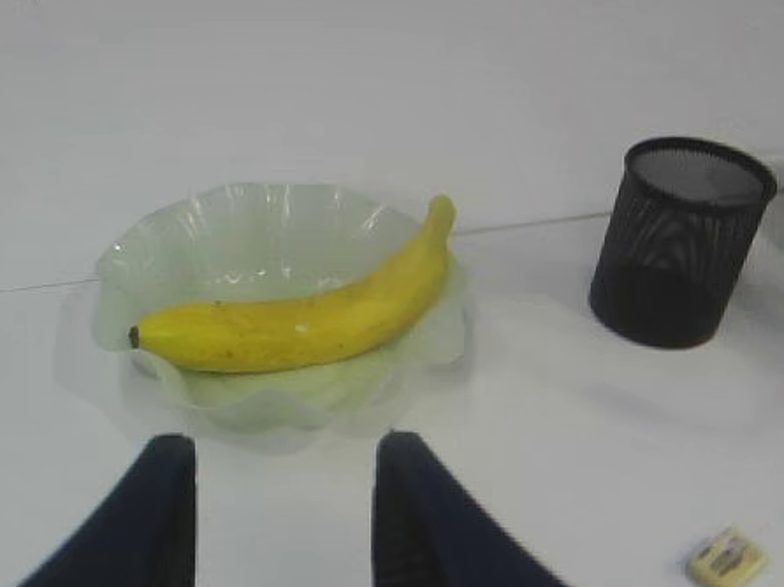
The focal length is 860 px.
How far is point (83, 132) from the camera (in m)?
0.750
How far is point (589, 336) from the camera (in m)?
0.545
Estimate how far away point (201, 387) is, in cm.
50.1
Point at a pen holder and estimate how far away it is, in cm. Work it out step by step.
Location: (675, 243)
Opposite edges: (633, 342), (713, 143)
Span in the image = √((713 − 633)² + (342 − 143)²) = 214 px
Real span ≈ 13.0 cm
Distance = focal length × real span ÷ span in the image = 860 × 13.0 ÷ 214 = 52.2 cm
